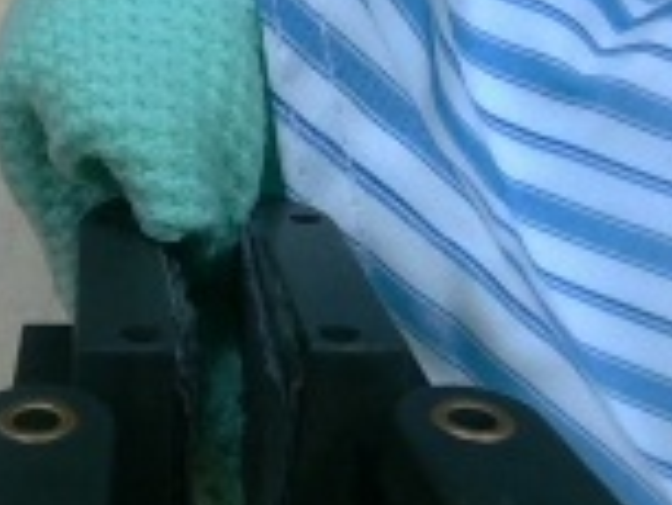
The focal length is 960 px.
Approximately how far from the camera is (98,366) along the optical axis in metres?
0.077

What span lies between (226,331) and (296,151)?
0.021 meters

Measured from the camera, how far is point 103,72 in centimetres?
9.5

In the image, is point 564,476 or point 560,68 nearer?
point 564,476

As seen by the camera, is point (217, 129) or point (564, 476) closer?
point (564, 476)

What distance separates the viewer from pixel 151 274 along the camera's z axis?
89mm

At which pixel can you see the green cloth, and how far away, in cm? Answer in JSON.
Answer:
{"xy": [120, 94], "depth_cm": 9.4}

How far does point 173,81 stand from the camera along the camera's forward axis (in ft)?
0.314

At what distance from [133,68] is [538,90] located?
0.064 m

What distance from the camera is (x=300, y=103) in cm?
10.5

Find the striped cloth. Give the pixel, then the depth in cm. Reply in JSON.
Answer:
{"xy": [542, 46], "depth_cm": 14.2}

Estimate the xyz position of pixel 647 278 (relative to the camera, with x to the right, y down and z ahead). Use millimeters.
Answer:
(37, 3, 126)

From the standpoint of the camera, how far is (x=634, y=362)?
0.396 ft

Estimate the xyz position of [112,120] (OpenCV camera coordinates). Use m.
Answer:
(-0.022, -0.013, 0.094)

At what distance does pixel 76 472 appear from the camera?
0.065 metres

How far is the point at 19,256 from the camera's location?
16.5cm

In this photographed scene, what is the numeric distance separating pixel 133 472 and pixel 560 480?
3.3 cm

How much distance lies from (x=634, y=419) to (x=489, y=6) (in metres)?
0.060
